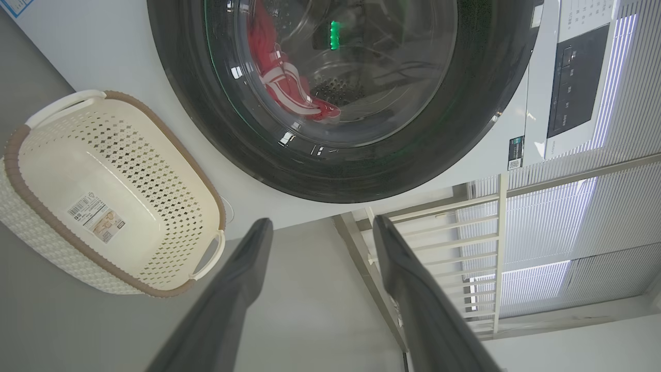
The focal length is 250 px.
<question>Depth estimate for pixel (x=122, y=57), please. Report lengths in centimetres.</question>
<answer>36.7 cm.</answer>
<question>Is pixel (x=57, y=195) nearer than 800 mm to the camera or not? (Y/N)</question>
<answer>Y.</answer>
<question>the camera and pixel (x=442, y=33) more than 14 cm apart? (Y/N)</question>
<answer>Y.</answer>
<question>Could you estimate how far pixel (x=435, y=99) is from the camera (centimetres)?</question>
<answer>36.3 cm.</answer>
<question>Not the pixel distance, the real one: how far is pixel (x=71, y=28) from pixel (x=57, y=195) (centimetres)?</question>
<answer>25.2 cm.</answer>
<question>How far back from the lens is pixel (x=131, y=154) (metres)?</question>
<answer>0.451 m.</answer>
